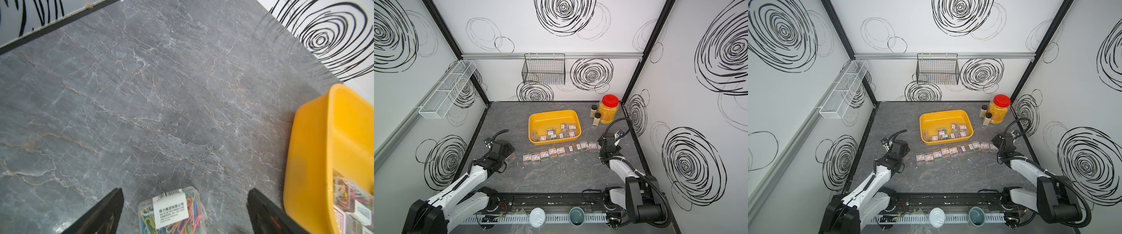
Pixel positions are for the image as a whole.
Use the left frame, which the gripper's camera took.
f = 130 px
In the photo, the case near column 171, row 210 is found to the left of the gripper.
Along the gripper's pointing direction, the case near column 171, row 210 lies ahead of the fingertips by 2 centimetres.
